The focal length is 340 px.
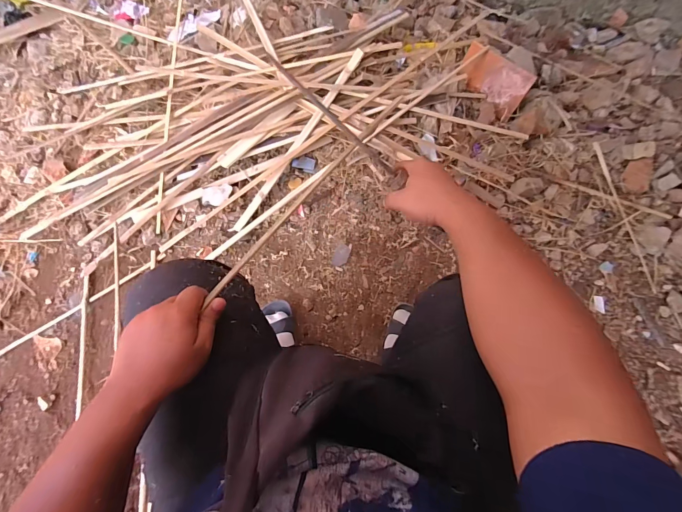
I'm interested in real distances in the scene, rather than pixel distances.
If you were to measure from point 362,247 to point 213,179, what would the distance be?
1.475 ft

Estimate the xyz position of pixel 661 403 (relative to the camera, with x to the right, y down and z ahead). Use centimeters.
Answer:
(72.6, 33.5, 76.6)

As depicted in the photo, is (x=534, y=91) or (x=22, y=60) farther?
(x=22, y=60)

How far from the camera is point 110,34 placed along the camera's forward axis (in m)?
1.05

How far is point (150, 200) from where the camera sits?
2.930 ft

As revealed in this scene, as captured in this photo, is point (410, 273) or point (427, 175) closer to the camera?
point (427, 175)

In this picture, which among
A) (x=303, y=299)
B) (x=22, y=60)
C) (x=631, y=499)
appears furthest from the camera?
(x=22, y=60)

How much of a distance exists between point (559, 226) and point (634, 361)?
35.9cm

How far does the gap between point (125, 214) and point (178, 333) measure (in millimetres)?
695

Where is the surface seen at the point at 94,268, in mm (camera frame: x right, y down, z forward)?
(-636, 31, 869)

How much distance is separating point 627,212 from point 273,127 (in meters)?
0.95

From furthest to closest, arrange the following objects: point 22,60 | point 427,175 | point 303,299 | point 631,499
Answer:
point 22,60, point 303,299, point 427,175, point 631,499

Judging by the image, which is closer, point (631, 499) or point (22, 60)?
point (631, 499)

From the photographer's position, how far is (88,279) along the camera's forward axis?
86.9 cm

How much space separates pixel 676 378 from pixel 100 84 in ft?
5.60

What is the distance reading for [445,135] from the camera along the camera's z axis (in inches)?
35.34

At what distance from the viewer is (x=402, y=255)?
88.1 cm

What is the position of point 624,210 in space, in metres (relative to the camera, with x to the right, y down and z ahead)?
(0.737, -0.117, 0.878)

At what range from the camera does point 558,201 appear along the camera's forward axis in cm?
90.8

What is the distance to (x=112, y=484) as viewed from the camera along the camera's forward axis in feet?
1.00

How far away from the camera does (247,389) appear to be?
36.7 centimetres

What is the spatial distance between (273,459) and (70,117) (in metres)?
1.18

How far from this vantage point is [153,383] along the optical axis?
320 mm
